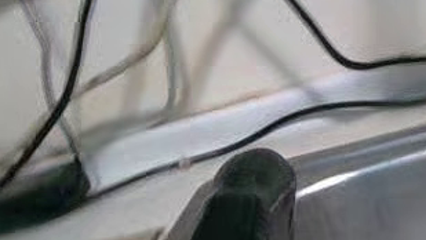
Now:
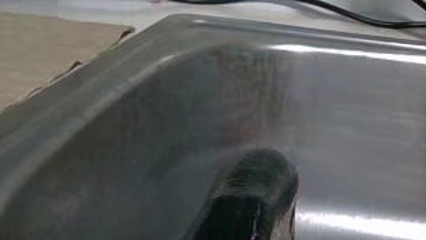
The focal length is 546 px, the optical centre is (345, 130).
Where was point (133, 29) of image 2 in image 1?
[161, 231]
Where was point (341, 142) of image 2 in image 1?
out of view
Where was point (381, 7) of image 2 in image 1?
[419, 80]
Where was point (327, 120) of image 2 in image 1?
out of view
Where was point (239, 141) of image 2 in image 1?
out of view
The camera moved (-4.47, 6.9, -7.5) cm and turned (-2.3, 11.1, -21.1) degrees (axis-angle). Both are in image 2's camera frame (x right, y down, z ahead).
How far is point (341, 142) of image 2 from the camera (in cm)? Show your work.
Same point in image 1: out of view, so can't triangulate
Depth: about 47.5 cm
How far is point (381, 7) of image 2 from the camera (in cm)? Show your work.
Same point in image 1: (419, 80)
Lens distortion: small
Without the rotation = (419, 80) rotated by (2.3, -11.1, 21.1) degrees = (332, 69)
Shift in y = 69 - 7 = 62 px
Pixels from centre = 69 - 130 = -61 px
Depth = (focal length * move down - pixels from centre * move ahead) / shift = (546 * 6.9 - (-61) * (-7.5)) / 62 = (3767.4 - 457.5) / 62 = 3309.9 / 62 = 53.4 cm
